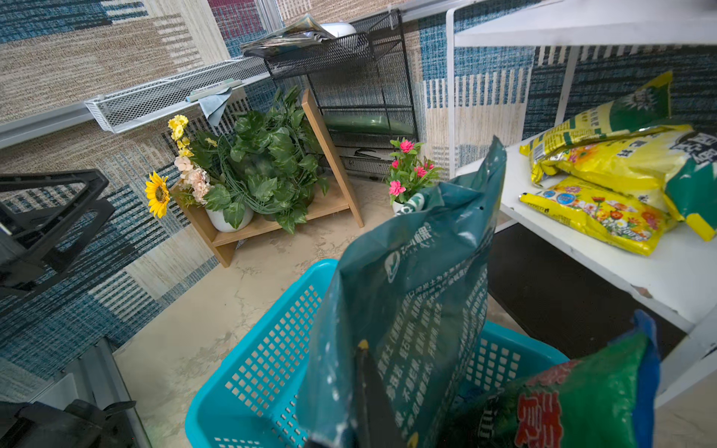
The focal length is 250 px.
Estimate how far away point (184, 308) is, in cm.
58.4
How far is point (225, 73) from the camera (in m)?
0.639
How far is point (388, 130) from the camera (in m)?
0.565
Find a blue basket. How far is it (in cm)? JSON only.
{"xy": [242, 409], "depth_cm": 34.4}
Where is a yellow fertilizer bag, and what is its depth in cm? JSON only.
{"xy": [606, 215], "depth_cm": 23.5}
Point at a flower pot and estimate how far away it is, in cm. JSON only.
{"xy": [213, 213], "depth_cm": 57.6}
